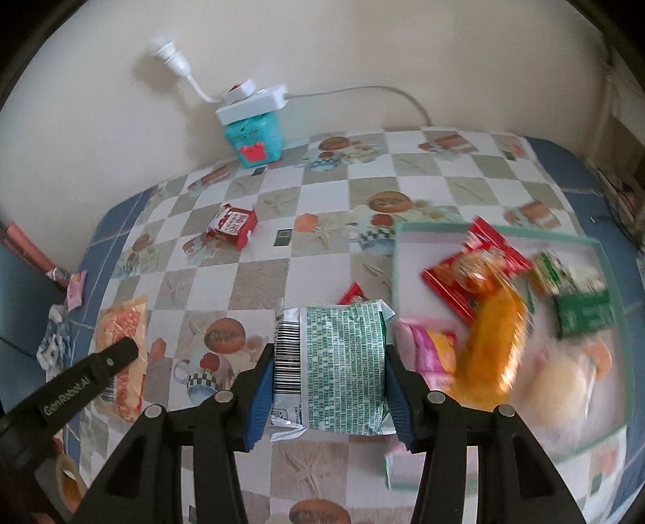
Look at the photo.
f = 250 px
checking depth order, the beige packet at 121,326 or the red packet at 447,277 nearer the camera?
the beige packet
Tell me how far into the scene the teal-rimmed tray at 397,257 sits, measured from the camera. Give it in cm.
21.9 cm
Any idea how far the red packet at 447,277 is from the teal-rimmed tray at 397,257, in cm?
5.0 cm
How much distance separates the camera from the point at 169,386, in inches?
8.7 in
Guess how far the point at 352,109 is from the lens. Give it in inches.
13.8 in
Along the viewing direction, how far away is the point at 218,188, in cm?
38.0 cm
